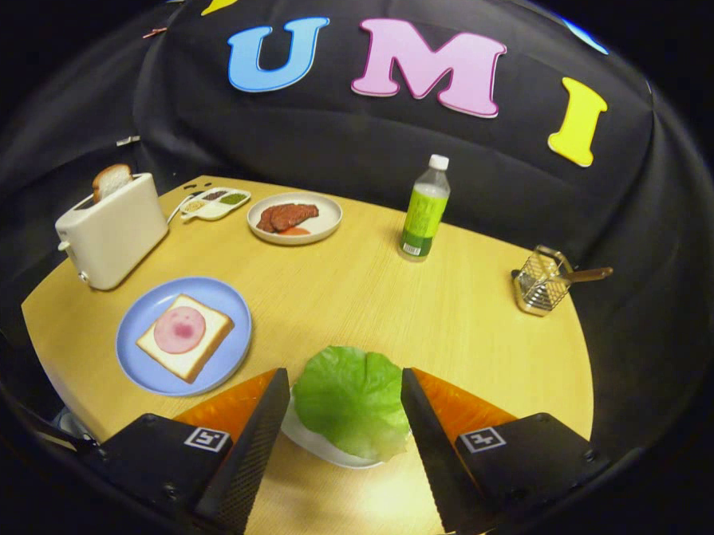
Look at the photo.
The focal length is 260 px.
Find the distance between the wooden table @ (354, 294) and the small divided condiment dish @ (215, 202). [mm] 462
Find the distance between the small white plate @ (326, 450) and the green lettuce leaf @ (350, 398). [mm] 72
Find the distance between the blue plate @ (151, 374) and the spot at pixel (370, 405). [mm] 273
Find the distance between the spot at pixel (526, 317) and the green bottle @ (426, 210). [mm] 272
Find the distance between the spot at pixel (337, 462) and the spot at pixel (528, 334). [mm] 349
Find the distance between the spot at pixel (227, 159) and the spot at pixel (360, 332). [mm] 778
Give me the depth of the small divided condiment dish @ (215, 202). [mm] 577
